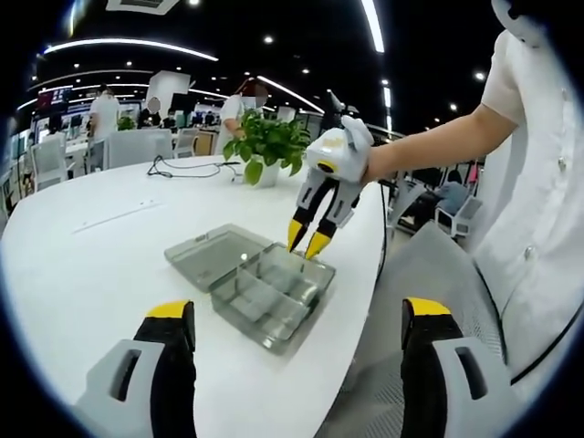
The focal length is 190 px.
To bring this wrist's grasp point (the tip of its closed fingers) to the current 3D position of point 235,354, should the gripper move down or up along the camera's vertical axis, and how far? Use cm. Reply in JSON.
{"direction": "down", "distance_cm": 10.0}

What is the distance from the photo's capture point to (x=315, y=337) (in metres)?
0.221

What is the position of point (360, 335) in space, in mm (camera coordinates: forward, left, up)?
(235, -96, -174)

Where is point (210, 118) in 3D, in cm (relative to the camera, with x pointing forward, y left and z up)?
(453.4, 242.6, 282.3)

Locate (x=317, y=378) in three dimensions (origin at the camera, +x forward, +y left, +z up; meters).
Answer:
(0.164, -0.024, -0.185)

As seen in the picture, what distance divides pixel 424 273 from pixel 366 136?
24.2 centimetres

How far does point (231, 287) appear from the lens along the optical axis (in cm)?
24.7

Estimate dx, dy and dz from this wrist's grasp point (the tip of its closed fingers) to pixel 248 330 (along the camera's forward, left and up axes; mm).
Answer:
(76, 59, -73)

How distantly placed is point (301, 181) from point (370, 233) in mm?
539

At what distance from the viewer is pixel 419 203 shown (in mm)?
2359

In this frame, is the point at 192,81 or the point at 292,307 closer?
the point at 292,307

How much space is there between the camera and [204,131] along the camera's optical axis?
12.757 ft

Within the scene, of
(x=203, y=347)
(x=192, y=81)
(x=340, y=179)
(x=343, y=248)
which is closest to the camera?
(x=203, y=347)

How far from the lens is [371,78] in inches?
126.51

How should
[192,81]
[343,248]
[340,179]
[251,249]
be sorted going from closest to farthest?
[340,179] < [251,249] < [343,248] < [192,81]

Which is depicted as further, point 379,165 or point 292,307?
point 379,165

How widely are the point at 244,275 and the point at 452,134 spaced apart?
391mm

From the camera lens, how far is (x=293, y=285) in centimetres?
30.8

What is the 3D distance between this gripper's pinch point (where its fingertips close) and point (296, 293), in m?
0.186

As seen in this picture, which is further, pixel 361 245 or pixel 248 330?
pixel 361 245

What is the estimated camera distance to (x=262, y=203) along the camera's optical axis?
24.13 inches

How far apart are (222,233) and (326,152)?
0.830 feet

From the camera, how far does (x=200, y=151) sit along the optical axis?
13.066 feet

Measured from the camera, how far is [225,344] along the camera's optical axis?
0.182 m

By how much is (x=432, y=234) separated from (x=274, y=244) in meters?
0.304

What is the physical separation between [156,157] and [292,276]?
0.771m

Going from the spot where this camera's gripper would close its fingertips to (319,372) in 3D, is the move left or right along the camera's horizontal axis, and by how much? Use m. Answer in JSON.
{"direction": "right", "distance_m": 0.024}
